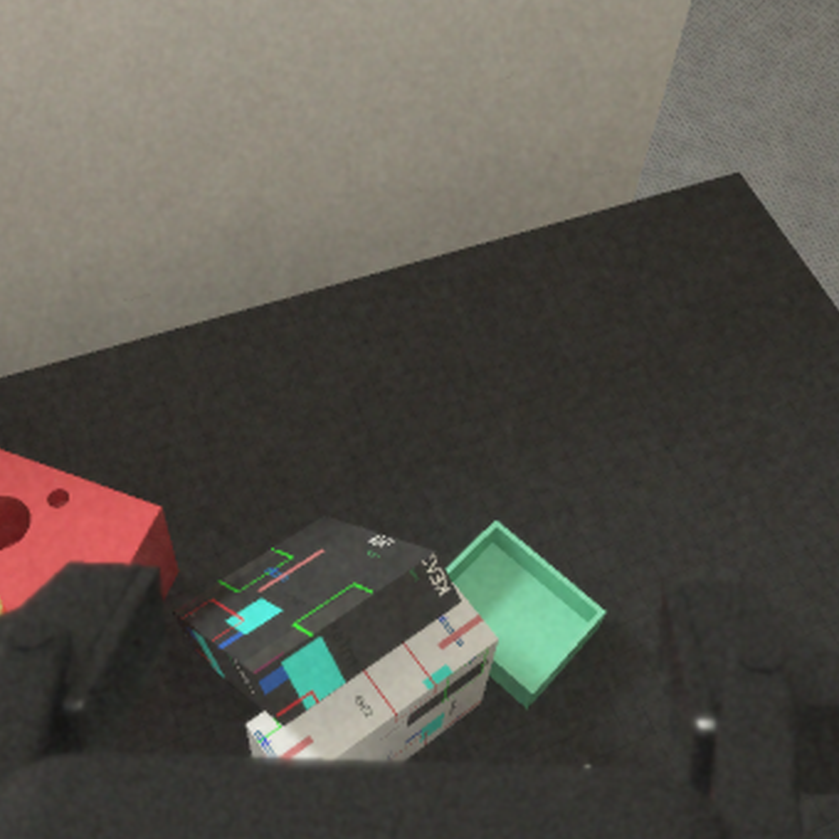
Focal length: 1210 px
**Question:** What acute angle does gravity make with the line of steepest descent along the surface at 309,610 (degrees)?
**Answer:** 39 deg

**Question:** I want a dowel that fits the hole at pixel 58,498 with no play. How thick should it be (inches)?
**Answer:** 0.4 in

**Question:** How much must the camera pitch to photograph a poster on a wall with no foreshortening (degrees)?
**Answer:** 58 deg

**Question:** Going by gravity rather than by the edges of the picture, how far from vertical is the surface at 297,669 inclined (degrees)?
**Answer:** 51 deg

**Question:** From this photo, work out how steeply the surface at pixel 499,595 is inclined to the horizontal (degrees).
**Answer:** 0 deg

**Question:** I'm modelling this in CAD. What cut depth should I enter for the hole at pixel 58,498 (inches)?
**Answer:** 0.5 in

